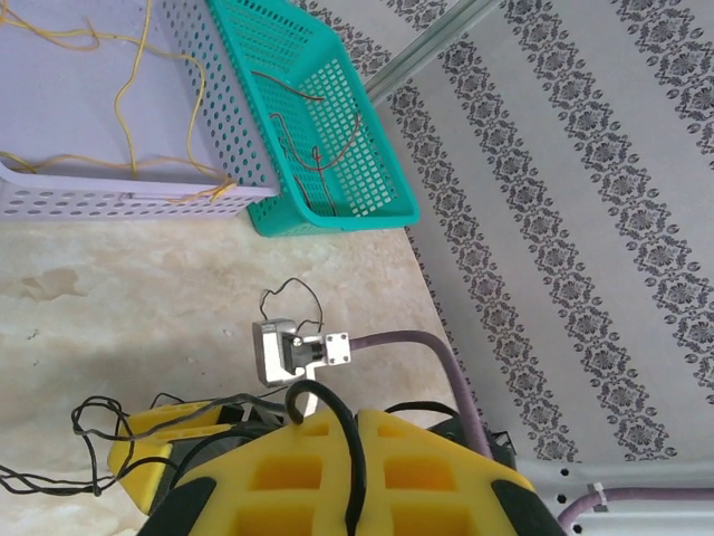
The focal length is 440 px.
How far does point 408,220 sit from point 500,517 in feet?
1.88

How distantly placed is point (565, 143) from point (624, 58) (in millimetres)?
142

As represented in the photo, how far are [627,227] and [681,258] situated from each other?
0.270ft

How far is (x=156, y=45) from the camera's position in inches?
20.94

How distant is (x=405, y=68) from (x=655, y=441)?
78.5 cm

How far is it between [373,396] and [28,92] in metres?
0.49

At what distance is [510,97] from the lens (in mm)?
772

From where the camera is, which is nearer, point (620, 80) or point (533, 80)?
point (620, 80)

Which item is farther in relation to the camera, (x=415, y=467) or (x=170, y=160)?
(x=170, y=160)

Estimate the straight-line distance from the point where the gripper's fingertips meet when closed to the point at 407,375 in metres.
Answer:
0.57

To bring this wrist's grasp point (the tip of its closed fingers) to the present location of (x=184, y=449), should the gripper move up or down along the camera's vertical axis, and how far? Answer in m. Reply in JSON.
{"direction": "down", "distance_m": 0.057}

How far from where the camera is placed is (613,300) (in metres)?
0.68

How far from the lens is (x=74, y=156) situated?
1.309 feet

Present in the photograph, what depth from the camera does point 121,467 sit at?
22.8cm

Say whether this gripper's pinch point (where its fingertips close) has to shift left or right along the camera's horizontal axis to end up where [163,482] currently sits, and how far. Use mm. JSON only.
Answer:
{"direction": "left", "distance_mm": 95}

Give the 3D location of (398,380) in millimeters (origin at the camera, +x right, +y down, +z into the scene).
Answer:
(70, 153, 621)

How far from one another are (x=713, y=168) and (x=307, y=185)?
56.8 centimetres

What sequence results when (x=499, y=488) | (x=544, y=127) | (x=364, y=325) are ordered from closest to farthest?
(x=499, y=488), (x=364, y=325), (x=544, y=127)

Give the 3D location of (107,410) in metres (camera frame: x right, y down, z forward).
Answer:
(-0.188, 0.108, 0.338)

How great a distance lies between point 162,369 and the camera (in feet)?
1.25

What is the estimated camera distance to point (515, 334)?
2.545ft

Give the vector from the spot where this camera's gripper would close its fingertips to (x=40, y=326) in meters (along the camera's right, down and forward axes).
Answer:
(-0.234, 0.007, 0.234)

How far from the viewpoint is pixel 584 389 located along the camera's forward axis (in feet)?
2.33

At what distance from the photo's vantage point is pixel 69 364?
331 millimetres

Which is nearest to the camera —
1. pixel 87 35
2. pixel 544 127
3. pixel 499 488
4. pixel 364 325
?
pixel 499 488

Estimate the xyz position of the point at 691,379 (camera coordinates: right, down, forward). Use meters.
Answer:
(0.490, 0.154, 0.623)

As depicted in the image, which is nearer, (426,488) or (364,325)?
(426,488)
